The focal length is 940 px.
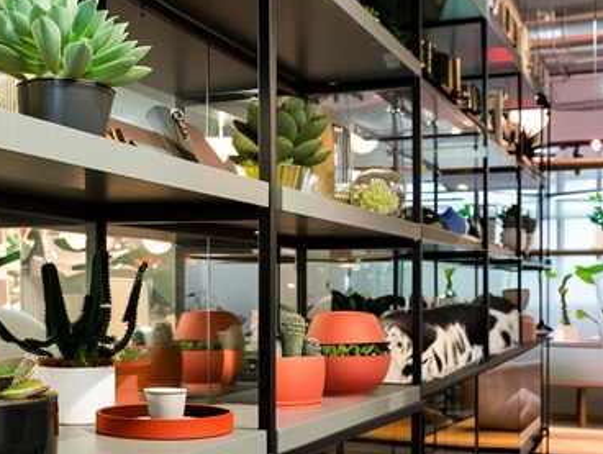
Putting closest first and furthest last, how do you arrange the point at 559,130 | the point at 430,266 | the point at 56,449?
the point at 56,449 < the point at 430,266 < the point at 559,130

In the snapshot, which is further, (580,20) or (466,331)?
(580,20)

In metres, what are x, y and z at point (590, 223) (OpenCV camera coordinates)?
(2.12, -0.02, 7.14)

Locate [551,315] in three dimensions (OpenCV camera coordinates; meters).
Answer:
(1.88, 0.67, 7.27)

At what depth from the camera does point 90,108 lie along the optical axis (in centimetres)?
106

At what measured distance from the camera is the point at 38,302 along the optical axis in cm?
153

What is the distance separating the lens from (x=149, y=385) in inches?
68.1

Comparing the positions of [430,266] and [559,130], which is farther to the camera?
[559,130]

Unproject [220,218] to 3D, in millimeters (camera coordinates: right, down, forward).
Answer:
(-130, -13, 1504)

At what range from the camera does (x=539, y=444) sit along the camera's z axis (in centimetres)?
561

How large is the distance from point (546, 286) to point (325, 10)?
5379mm

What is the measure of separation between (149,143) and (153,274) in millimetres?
317

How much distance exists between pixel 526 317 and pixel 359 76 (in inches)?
104

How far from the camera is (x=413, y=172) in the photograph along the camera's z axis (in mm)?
2507

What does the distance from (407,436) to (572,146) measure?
5.66 meters

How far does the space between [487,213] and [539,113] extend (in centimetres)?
215

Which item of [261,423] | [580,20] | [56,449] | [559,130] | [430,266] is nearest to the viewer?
[56,449]

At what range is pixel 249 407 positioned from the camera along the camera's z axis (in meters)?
1.75

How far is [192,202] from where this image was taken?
1481mm

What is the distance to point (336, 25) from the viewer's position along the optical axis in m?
2.11

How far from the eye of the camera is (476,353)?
348 cm

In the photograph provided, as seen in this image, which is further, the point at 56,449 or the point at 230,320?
the point at 230,320

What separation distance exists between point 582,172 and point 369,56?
516cm
